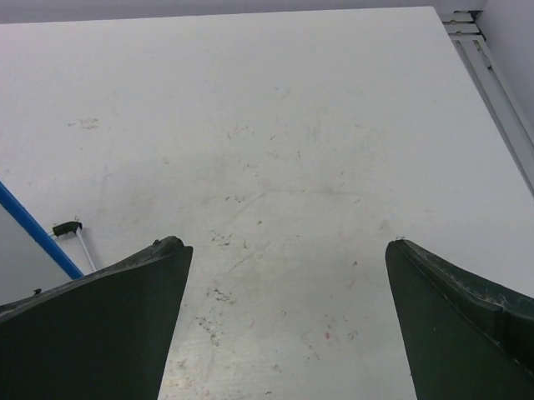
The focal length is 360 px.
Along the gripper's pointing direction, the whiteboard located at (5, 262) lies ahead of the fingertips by 0.018m.
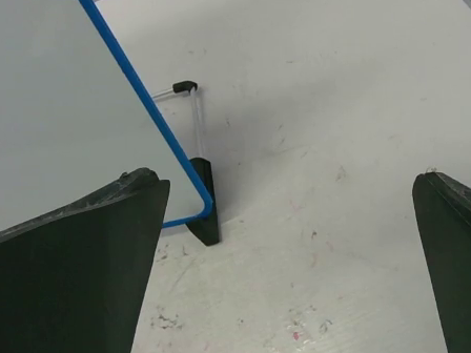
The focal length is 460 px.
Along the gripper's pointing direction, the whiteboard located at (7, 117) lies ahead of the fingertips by 0.120m.
